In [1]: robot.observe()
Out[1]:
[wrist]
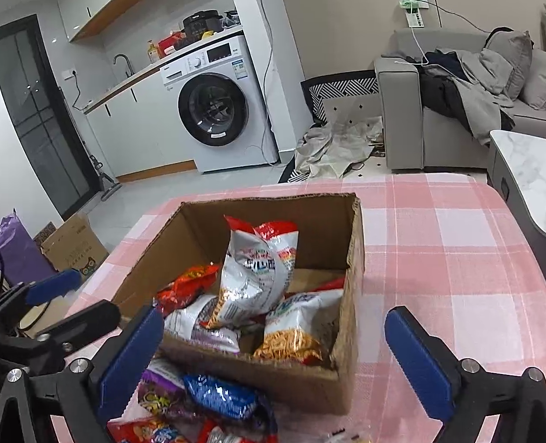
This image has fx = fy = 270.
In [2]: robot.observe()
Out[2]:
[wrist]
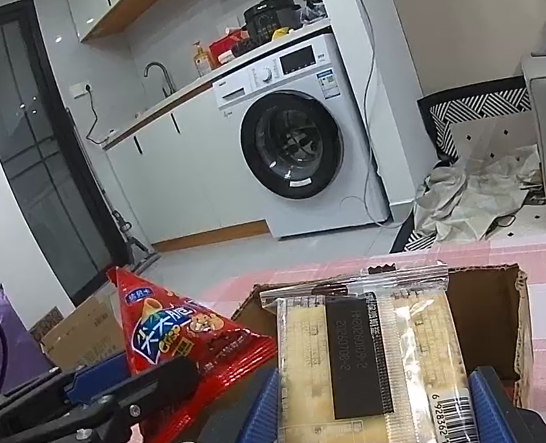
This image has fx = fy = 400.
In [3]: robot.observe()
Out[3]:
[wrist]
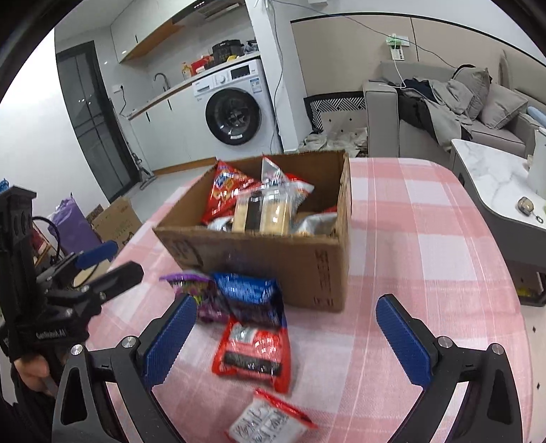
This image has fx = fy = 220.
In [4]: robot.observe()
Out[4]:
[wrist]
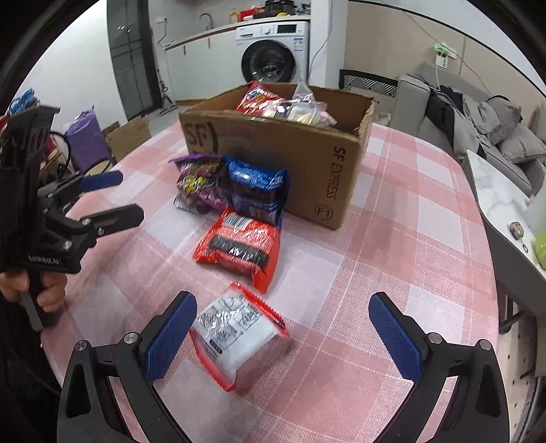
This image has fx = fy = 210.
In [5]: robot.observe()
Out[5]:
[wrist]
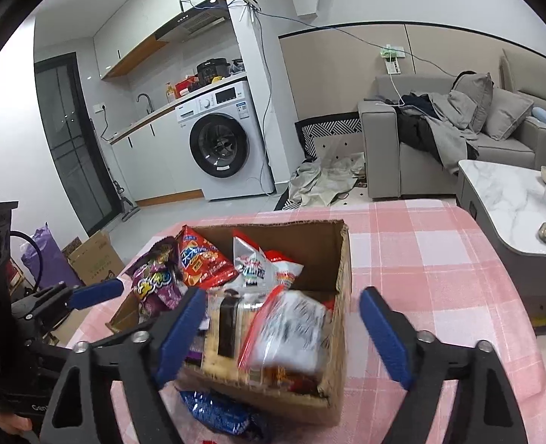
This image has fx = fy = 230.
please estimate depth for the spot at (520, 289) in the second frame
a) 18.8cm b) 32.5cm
a
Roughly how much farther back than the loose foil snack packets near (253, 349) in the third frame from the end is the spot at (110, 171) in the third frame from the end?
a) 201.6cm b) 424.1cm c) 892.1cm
a
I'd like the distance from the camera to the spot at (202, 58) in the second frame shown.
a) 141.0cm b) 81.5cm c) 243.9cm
c
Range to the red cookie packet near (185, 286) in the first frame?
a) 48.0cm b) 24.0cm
b
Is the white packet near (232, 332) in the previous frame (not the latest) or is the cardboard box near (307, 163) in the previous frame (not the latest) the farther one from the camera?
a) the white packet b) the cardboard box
b
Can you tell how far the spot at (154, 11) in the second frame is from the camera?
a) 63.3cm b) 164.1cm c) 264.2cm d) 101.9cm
c
